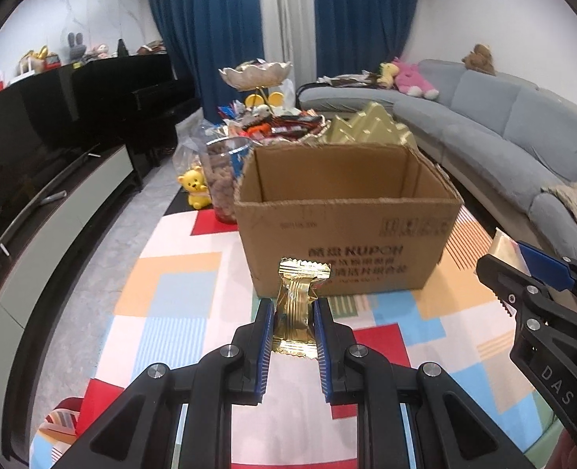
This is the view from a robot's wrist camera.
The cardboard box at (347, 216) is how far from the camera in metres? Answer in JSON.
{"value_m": 0.214}

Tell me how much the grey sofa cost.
Can't tell from the photo.

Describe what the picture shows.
A black gripper holds a shiny gold packet above a table with a colourful patchwork cloth and an open cardboard box, in a living room with a grey sofa and blue curtains.

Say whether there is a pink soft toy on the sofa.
Yes, a pink soft toy is on the sofa.

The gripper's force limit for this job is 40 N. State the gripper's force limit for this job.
The gripper's force limit is 40 N.

